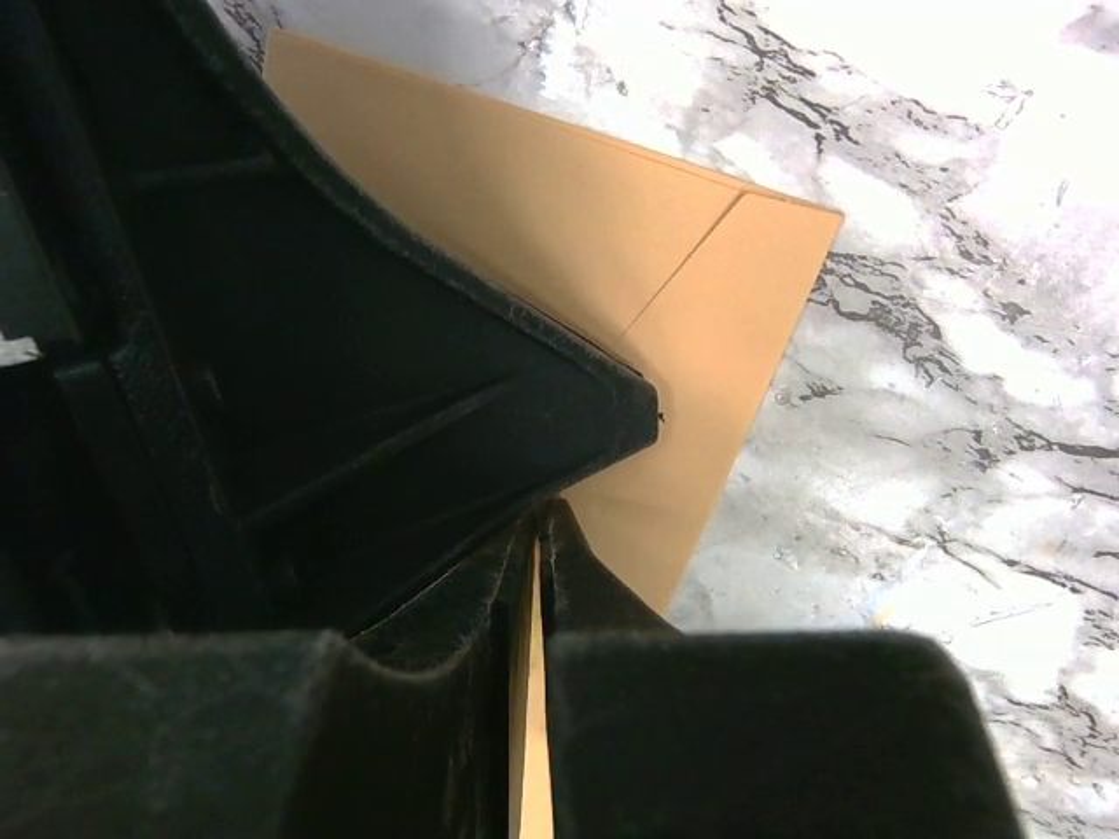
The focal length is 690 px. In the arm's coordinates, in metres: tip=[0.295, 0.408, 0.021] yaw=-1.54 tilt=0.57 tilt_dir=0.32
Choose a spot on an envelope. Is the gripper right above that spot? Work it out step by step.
Envelope: at (677, 263)
Spot straight below the gripper: (542, 505)
Error right in the picture ≈ 0.029 m
Error up in the picture ≈ 0.053 m
Picture right, in the arm's axes = (cos(yaw), sin(yaw)) = (cos(-1.54), sin(-1.54)) = (0.031, -1.000)
Picture up, in the arm's axes = (-sin(yaw), cos(yaw)) = (1.000, 0.031)
Move = error right × picture right + error up × picture up = 0.029 × (0.031, -1.000) + 0.053 × (1.000, 0.031) = (0.054, -0.027) m
Target = tip + move = (0.295, 0.408) + (0.054, -0.027) = (0.349, 0.381) m
Distance to move = √(0.054² + (-0.027)²) = 0.060 m
Lined up (within 0.02 m)? 0.060 ≥ 0.02, so no
